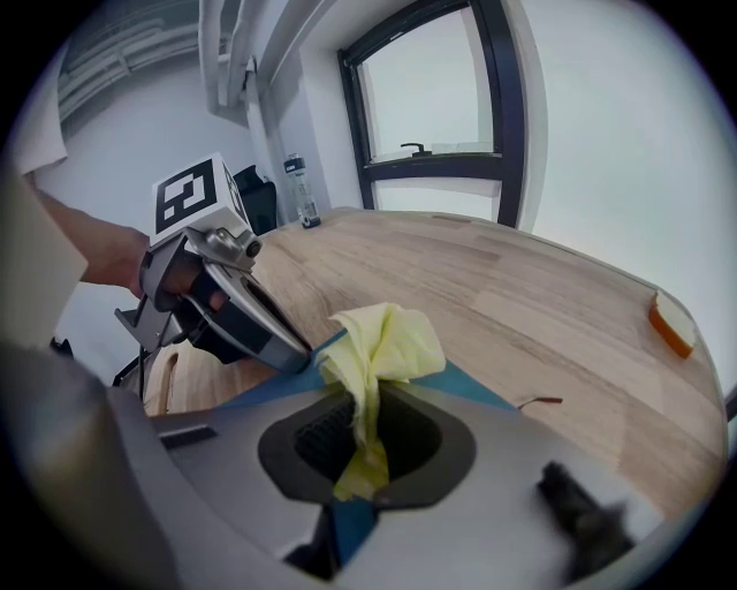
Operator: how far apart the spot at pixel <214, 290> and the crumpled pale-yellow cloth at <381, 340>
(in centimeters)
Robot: Roughly 12.2 cm in a straight line.
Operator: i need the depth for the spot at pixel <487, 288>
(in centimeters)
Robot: 19.1 cm.
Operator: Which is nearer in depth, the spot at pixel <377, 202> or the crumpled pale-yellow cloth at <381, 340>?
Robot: Closer: the crumpled pale-yellow cloth at <381, 340>
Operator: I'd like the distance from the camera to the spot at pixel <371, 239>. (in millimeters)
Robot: The camera is 383 mm from the spot at pixel <371, 239>.
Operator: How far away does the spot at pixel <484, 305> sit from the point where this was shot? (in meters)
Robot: The depth is 0.170 m.
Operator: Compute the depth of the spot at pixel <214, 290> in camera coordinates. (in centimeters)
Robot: It's about 9.8 cm away.
